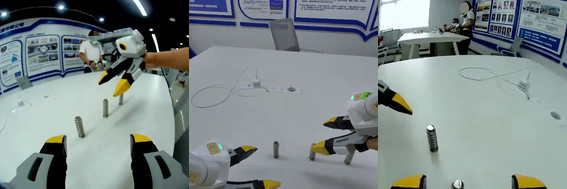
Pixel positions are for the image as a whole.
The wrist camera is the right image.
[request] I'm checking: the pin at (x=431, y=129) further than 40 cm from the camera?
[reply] Nope.
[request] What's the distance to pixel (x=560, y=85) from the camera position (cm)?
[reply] 66.3
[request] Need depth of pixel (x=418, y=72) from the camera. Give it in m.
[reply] 0.554
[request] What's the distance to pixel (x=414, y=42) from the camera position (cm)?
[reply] 186.7
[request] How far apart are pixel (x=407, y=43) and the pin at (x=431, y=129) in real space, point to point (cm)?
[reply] 207.0
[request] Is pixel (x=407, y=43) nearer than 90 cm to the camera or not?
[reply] Nope.
